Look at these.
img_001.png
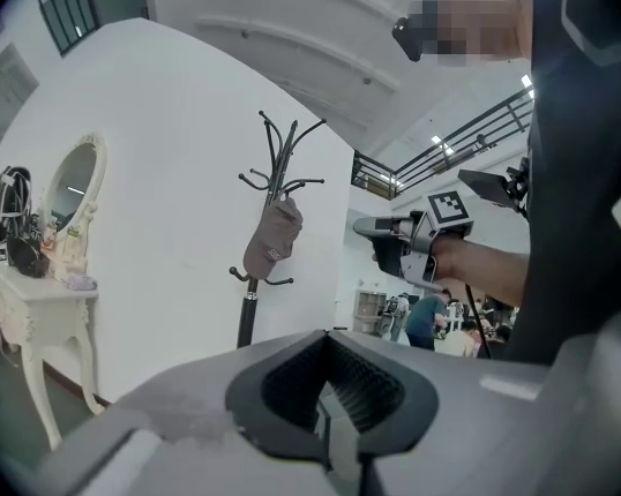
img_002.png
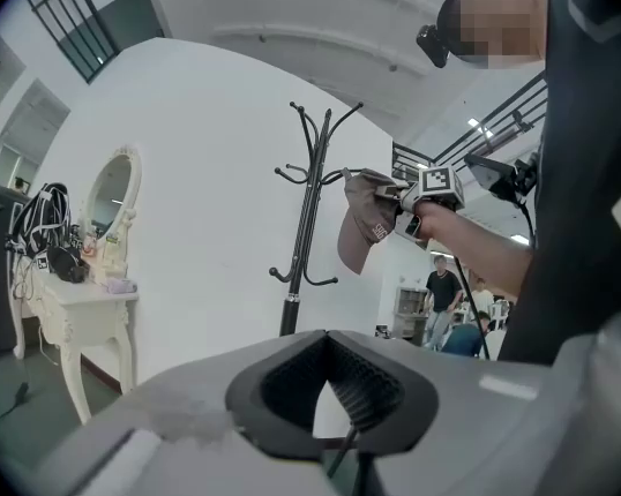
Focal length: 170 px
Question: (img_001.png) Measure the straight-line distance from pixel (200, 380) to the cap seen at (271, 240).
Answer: Estimated: 47.2 cm.

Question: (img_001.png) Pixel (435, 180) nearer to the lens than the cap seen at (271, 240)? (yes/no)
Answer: no

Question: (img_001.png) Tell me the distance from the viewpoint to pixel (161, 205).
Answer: Roughly 71.5 cm from the viewpoint.

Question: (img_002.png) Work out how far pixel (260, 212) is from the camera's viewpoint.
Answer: Its depth is about 81.6 cm.

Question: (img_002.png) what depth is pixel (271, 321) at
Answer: Depth: 74.6 cm.

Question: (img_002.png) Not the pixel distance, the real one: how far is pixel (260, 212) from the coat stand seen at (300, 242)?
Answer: I'd say 37.9 cm.

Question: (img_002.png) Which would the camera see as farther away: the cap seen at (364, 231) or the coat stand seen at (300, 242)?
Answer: The coat stand is deeper.

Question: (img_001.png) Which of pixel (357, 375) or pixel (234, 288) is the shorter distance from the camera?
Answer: It's pixel (357, 375).

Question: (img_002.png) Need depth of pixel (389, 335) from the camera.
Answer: It's about 331.1 cm away.

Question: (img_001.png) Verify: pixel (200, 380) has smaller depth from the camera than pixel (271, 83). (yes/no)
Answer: yes

